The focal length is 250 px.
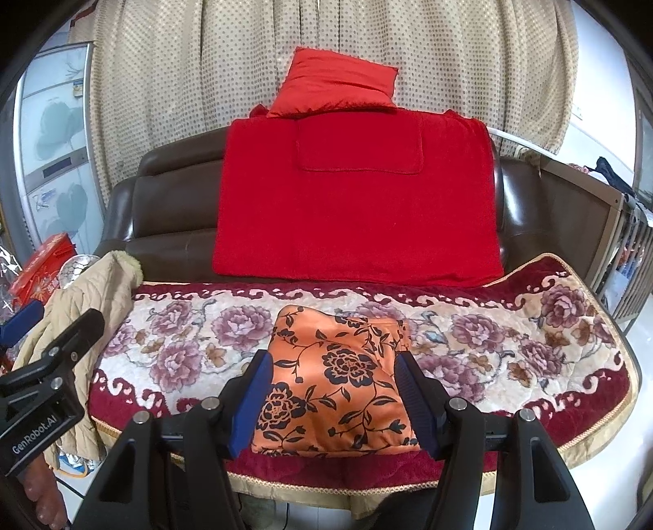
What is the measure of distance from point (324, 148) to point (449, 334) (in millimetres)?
577

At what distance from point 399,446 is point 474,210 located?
0.635 metres

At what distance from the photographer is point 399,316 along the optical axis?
20.08 inches

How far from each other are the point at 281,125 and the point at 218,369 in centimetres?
68.3

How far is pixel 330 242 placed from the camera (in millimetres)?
649

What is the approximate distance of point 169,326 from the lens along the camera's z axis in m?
0.497

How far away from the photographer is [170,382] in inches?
14.48

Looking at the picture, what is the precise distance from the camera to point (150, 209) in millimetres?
705

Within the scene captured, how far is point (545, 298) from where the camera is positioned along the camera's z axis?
0.448 metres

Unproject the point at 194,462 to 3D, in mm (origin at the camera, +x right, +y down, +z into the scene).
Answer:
(-40, 51, 51)

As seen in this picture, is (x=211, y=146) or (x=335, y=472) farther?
(x=211, y=146)

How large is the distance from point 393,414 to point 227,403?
23.9cm

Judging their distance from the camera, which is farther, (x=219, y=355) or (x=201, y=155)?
(x=201, y=155)

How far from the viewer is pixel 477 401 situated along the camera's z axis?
0.323 m

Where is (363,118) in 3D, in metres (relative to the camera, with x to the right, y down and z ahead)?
(0.094, -0.487, 0.604)

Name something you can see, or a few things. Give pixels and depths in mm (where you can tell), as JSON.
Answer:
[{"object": "floral seat cover", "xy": [196, 343], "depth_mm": 445}, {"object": "red blanket", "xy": [354, 204], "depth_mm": 636}, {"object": "crib", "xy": [628, 261]}]

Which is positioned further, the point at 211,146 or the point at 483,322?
the point at 211,146

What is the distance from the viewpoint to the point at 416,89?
0.699 m
